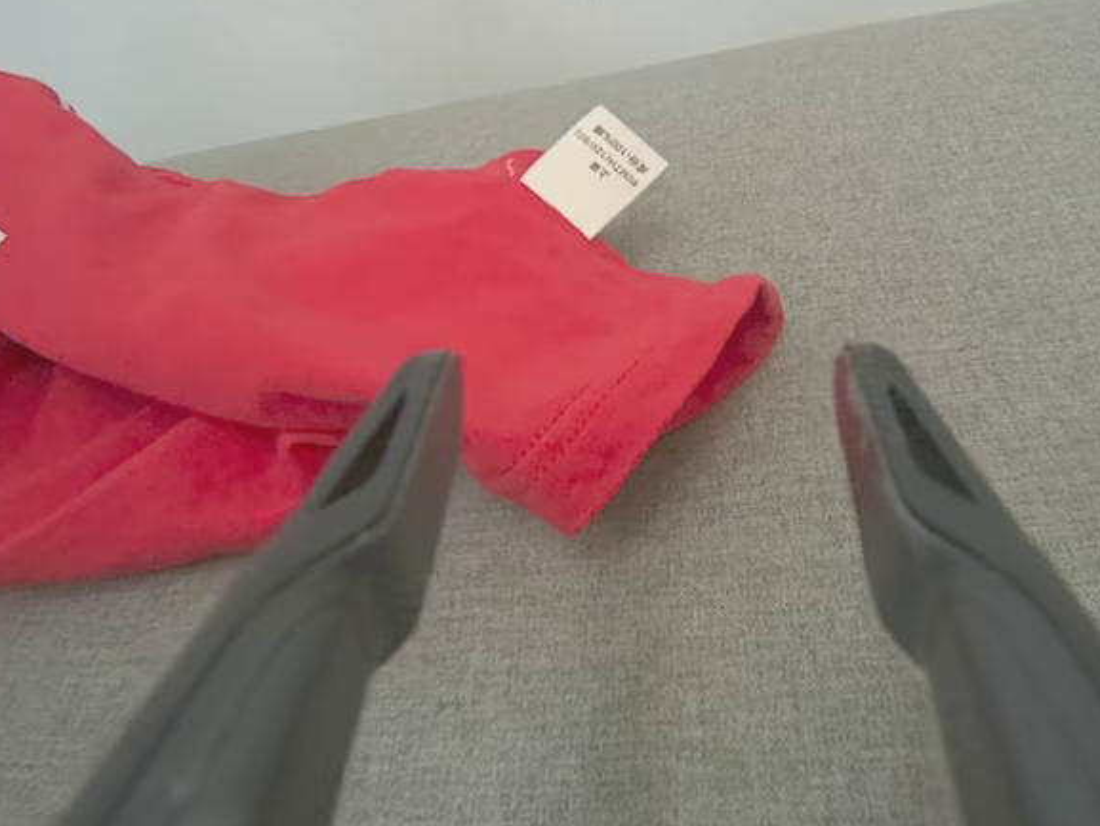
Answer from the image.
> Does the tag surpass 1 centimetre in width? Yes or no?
Yes.
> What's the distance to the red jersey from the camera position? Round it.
22 centimetres.
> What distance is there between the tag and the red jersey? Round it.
9 centimetres.
